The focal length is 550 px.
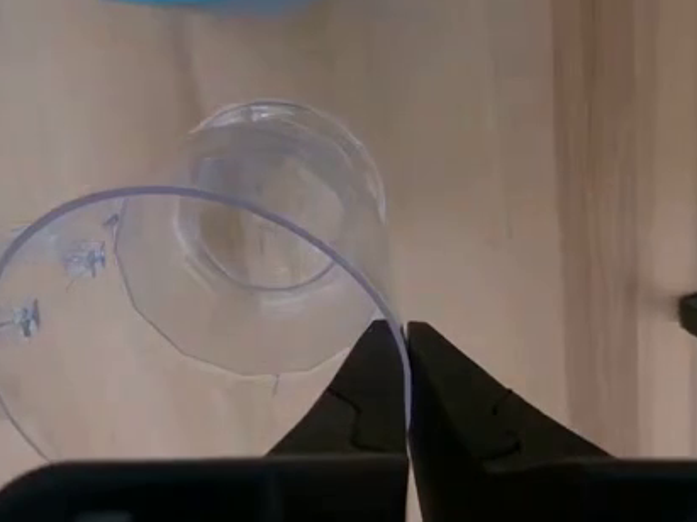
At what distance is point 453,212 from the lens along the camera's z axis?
0.189 m

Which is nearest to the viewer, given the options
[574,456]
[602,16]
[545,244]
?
[574,456]

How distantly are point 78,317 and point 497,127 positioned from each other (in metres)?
0.159

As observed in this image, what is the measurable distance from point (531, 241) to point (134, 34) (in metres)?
0.147

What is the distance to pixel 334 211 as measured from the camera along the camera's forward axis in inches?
7.37

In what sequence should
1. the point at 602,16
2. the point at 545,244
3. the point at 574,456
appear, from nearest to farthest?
the point at 574,456, the point at 602,16, the point at 545,244

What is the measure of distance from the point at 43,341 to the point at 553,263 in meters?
0.184

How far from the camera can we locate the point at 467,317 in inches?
7.89

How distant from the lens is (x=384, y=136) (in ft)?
0.594

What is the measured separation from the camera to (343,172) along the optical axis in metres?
0.184

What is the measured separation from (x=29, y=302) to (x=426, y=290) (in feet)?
0.457

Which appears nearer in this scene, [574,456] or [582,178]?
[574,456]

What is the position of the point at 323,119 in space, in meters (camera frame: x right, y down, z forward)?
(-0.008, -0.046, 0.179)

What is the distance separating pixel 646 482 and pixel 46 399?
0.716ft

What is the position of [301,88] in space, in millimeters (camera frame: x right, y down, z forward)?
(-15, -55, 176)

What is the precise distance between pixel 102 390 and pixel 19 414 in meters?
0.033

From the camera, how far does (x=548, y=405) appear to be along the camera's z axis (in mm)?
212

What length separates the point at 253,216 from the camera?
18.6 centimetres

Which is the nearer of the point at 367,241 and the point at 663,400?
the point at 367,241

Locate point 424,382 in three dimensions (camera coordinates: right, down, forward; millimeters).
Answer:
(11, 18, 81)

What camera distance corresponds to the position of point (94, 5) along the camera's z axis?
0.168 metres

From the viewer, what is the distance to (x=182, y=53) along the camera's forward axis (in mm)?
173

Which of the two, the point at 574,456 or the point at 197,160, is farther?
the point at 197,160
